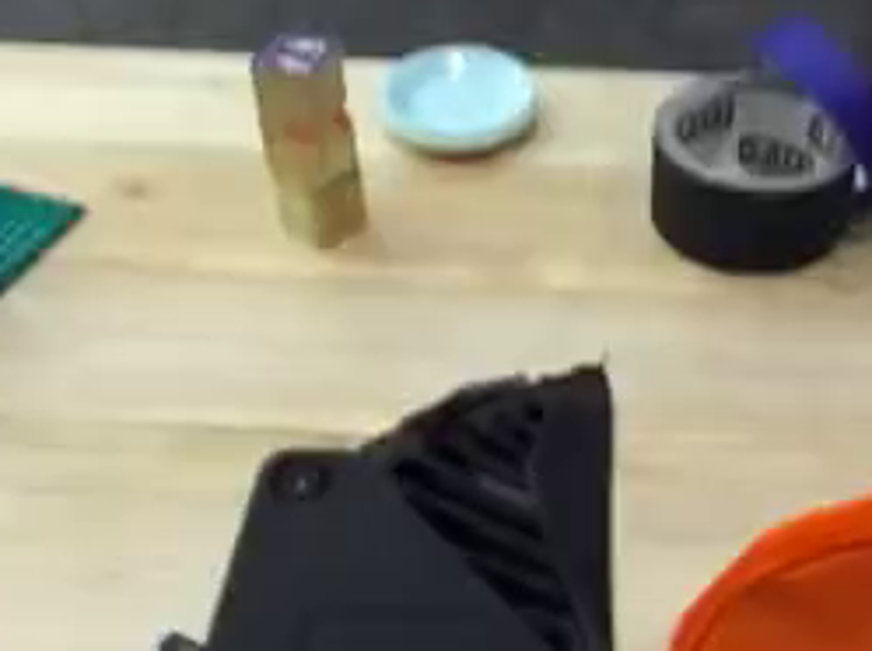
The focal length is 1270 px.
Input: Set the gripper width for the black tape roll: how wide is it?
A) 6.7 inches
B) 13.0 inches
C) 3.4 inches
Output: C
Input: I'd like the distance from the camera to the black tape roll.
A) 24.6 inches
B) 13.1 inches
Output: A
